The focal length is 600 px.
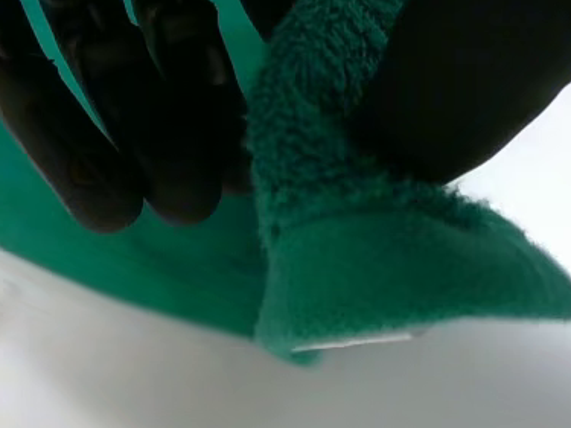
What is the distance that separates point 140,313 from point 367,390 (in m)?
0.096

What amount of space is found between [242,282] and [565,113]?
0.488ft

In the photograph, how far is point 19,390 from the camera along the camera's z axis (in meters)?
0.240

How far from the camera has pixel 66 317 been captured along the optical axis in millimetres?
246

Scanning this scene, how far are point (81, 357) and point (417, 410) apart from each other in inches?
5.36

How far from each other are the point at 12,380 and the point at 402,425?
0.523ft

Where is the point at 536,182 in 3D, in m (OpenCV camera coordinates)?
(0.100, -0.013, 0.245)

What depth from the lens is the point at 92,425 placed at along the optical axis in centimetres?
23.4

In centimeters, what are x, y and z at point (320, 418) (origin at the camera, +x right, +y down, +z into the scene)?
(1.3, 7.9, 22.9)

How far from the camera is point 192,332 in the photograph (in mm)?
240

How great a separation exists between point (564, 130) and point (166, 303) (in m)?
0.177

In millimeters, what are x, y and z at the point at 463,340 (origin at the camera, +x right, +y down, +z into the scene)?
(68, 49, 232)

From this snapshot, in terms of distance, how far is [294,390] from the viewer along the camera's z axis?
232 millimetres

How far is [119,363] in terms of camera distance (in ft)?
0.787

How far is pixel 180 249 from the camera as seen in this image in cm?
24.8

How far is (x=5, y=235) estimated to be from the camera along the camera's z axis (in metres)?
0.256

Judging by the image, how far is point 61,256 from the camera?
252 millimetres
